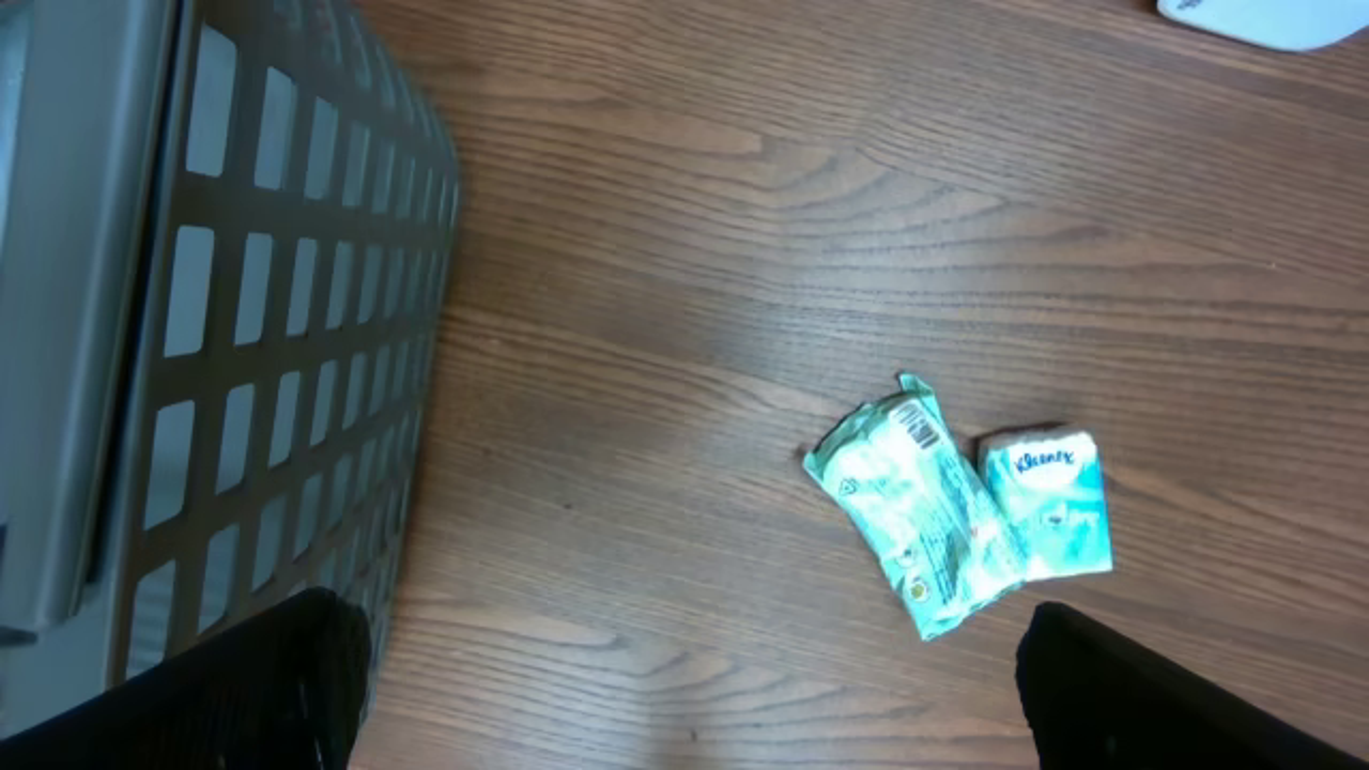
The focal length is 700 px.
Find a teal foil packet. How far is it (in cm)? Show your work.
Position in the image: (886, 463)
Endpoints: (855, 410), (988, 602)
Span in pixels = √((988 − 855)² + (602 − 410)²) = 234 px
Actual span ≈ 11.7 cm
Distance from the camera = focal length × actual span / span in pixels = 700 × 11.7 / 234 = 35.0 cm
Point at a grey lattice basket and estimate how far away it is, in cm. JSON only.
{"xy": [302, 189], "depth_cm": 17.2}
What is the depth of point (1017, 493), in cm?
35.7
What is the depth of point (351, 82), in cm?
19.2
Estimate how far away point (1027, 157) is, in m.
0.36
